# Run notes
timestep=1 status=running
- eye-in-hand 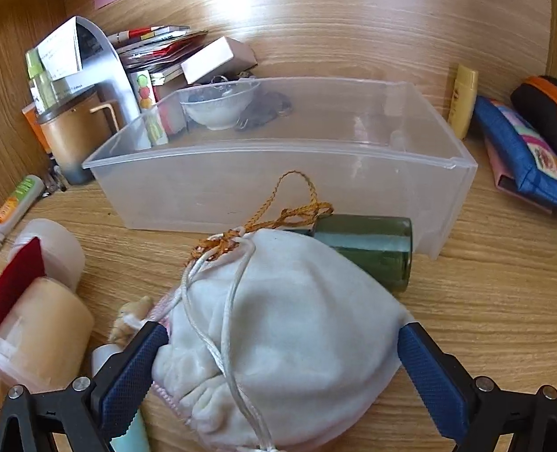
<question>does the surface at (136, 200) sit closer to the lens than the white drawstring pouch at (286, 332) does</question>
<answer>No.</answer>
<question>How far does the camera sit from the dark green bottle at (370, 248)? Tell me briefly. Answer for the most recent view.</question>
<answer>Estimated at 133 mm.</answer>
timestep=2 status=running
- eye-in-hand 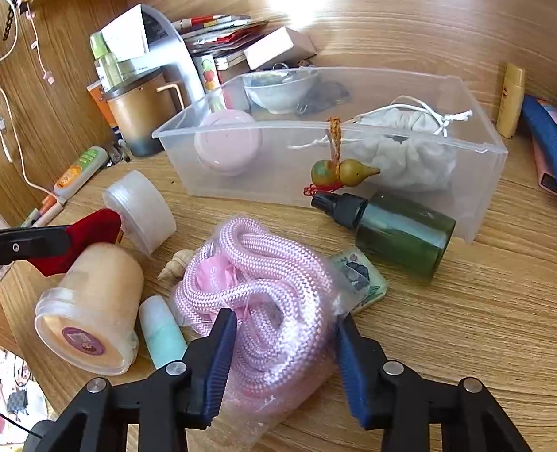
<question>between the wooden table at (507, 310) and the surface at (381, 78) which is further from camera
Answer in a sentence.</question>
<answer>It would be the surface at (381, 78).</answer>
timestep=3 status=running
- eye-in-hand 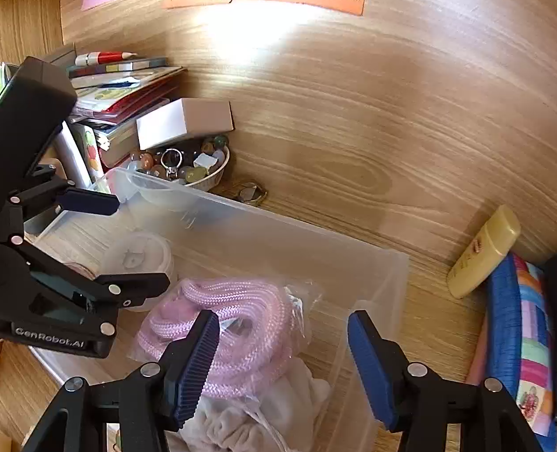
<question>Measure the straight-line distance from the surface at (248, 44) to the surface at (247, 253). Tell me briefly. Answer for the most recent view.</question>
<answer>roughly 197 mm</answer>
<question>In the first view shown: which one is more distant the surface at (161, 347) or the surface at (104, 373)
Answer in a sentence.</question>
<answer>The farther one is the surface at (161, 347).</answer>
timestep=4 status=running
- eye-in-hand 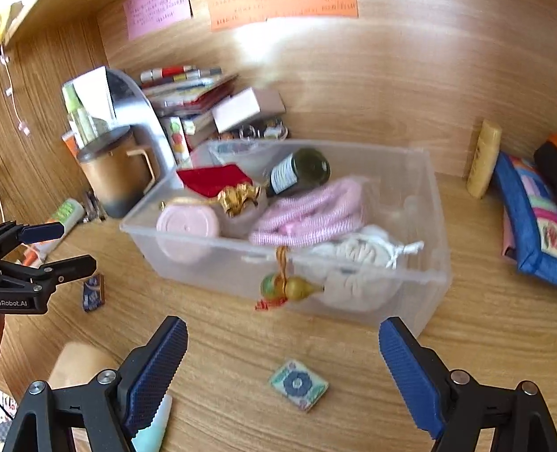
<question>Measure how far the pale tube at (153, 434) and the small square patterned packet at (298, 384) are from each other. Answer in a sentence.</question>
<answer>My estimate is 112 mm.</answer>
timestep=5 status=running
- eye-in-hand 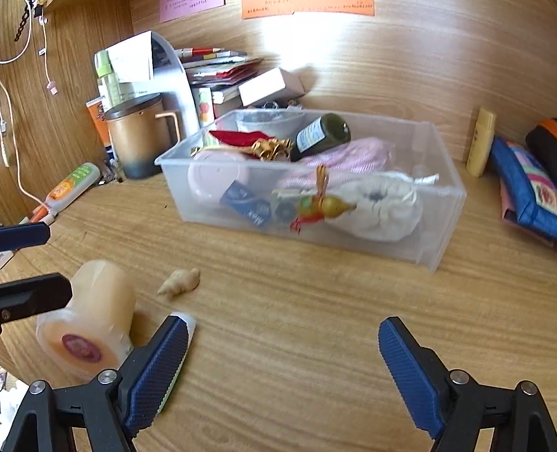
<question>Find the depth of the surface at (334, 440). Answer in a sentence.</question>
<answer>I'd say 113 mm.</answer>
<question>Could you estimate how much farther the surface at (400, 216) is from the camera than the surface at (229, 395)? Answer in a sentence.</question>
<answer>My estimate is 47 mm.</answer>
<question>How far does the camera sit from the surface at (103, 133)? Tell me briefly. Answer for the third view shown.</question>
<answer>About 221 mm.</answer>
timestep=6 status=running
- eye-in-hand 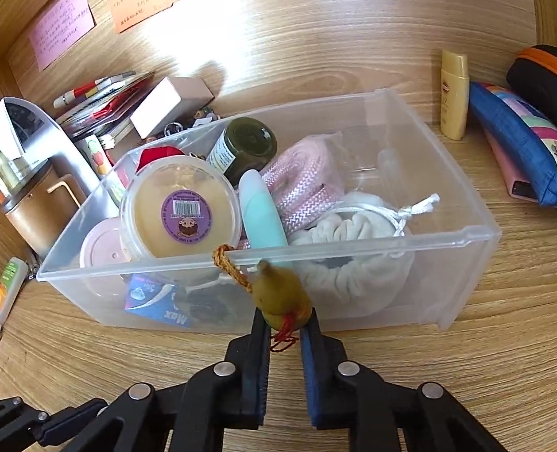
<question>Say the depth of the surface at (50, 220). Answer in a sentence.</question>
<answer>It's roughly 237 mm from the lens.</answer>
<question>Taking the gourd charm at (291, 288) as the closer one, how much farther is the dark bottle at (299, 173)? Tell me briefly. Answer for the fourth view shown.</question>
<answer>Close to 75 mm.</answer>
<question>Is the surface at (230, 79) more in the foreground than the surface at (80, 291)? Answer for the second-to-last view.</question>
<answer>No.</answer>
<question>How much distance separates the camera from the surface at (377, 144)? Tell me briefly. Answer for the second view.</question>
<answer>About 146 mm from the camera.</answer>
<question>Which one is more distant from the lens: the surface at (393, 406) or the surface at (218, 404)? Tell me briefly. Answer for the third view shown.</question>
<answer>The surface at (218, 404), by depth.</answer>
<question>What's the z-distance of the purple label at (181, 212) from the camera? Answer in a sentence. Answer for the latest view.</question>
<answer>I'd estimate 136 mm.</answer>
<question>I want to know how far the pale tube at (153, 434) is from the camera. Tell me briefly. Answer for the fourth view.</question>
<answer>135 mm, roughly.</answer>
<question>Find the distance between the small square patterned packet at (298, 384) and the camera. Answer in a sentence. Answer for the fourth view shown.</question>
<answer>The small square patterned packet at (298, 384) sits about 160 mm away.</answer>
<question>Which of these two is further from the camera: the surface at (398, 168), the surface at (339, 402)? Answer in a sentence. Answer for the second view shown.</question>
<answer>That's the surface at (398, 168).</answer>
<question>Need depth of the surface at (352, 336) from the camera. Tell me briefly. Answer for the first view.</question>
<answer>Around 90 mm.</answer>
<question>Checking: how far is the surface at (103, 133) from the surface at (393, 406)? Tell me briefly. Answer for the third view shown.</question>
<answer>Around 299 mm, point to point.</answer>
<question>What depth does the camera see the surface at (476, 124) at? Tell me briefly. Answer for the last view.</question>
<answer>Around 273 mm.</answer>
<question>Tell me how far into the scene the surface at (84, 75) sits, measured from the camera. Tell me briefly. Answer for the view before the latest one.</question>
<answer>Estimated at 358 mm.</answer>
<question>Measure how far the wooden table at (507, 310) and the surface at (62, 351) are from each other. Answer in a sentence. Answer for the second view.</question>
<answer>They're about 286 mm apart.</answer>
